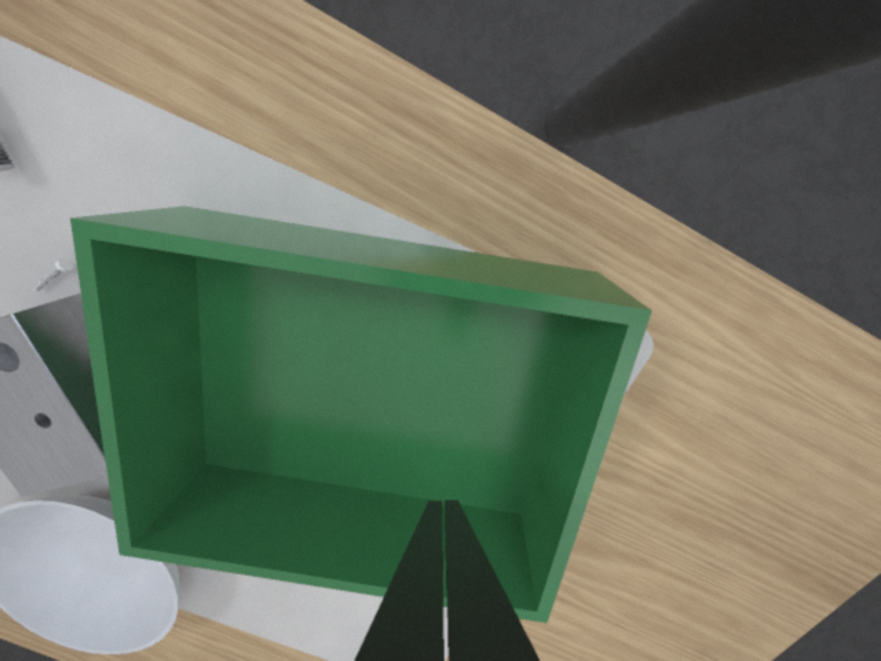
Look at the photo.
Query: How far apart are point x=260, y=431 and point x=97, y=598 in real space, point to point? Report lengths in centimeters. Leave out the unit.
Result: 19.4
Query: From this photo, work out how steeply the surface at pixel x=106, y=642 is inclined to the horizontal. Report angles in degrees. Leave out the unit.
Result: 64
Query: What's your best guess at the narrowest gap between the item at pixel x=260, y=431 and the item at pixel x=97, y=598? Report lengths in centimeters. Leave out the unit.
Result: 3.2
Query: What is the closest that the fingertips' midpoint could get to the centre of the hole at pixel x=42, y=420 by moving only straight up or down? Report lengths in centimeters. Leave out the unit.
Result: 19.6
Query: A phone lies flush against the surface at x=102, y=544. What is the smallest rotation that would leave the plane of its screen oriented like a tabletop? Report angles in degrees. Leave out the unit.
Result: 0
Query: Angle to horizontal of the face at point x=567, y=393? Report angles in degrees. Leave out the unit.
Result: 90
